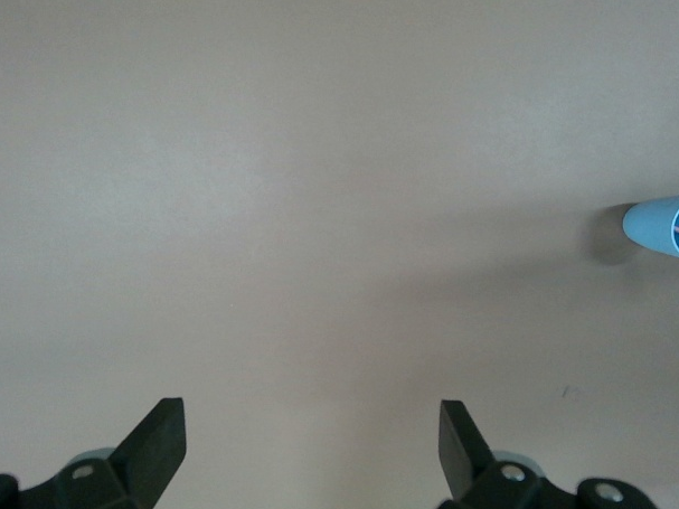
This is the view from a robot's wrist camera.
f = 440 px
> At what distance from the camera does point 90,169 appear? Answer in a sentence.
From where the picture was taken, point 90,169 is about 0.572 m away.
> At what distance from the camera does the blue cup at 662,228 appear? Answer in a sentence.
From where the picture was taken, the blue cup at 662,228 is about 0.500 m away.
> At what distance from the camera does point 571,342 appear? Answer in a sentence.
From where the picture was taken, point 571,342 is about 0.612 m away.
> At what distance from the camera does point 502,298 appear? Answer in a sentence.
From where the picture was taken, point 502,298 is about 0.602 m away.
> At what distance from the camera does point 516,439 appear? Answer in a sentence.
From where the picture was taken, point 516,439 is about 0.630 m away.
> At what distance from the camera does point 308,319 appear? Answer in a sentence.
From where the picture was taken, point 308,319 is about 0.602 m away.
